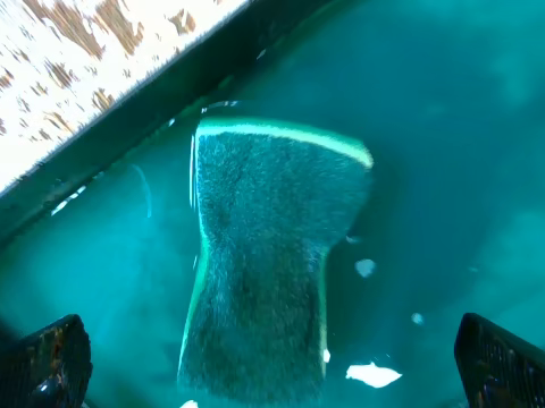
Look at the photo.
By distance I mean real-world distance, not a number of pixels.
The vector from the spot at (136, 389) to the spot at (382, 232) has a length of 12.2cm.
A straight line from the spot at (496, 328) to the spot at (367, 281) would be 6.7cm long.
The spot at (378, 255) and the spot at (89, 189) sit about 11.2cm from each other.
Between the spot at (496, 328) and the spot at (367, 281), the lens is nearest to the spot at (496, 328).
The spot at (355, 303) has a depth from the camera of 15.0cm.
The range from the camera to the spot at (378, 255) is 14.5cm.
